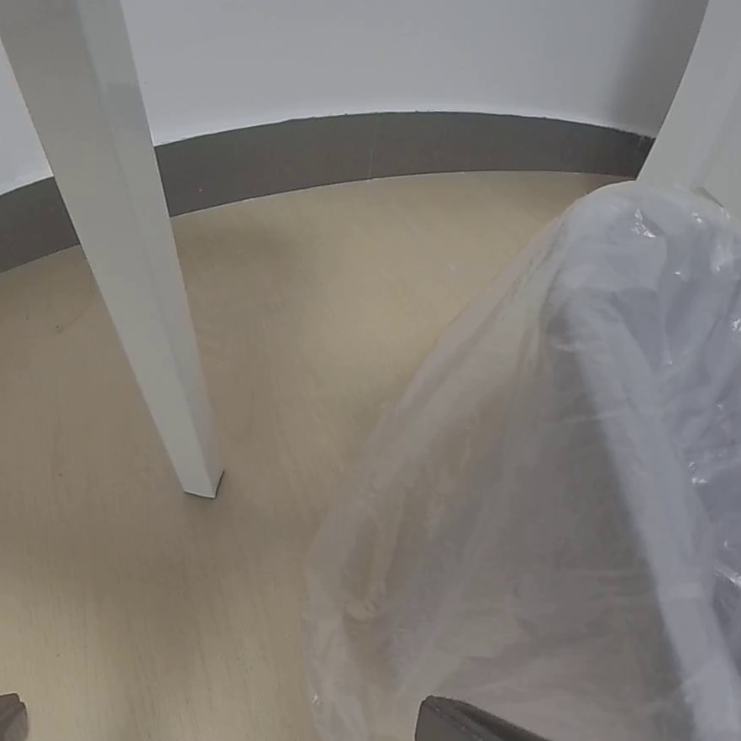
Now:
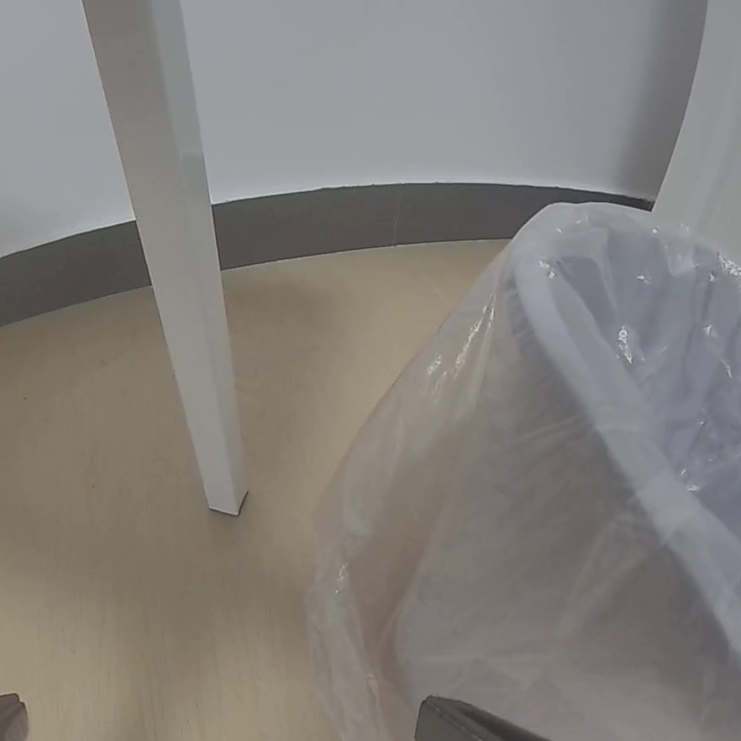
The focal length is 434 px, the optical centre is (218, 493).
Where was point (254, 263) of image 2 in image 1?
[214, 205]
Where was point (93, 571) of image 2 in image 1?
[69, 567]
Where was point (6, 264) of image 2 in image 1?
out of view
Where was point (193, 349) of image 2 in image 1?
[150, 342]
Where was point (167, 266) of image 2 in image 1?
[110, 254]
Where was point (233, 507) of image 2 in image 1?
[208, 489]
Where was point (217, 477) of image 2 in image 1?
[187, 459]
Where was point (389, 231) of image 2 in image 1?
[363, 163]
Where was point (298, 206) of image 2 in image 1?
[262, 140]
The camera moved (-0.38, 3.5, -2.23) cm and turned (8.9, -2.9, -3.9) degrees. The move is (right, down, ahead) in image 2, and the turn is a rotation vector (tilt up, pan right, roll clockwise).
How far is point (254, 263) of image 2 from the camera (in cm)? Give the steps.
In image 1: (214, 205)
Lens distortion: too large to triangulate
Depth: about 55.4 cm
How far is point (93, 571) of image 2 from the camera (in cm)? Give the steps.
In image 1: (69, 567)
Lens distortion: small
Corrected for the turn = (69, 567) rotated by (-8.9, 2.9, 3.9) degrees = (81, 627)
Disparity in y = 627 - 571 = 56 px
Pixels from centre = 627 - 493 = 134 px
Depth = (focal length * move down - pixels from centre * move ahead) / disparity = (434 * 3.5 - 134 * (-2.23)) / 56 = (1519 - (-298.82)) / 56 = 1817.82 / 56 = 32.5 cm
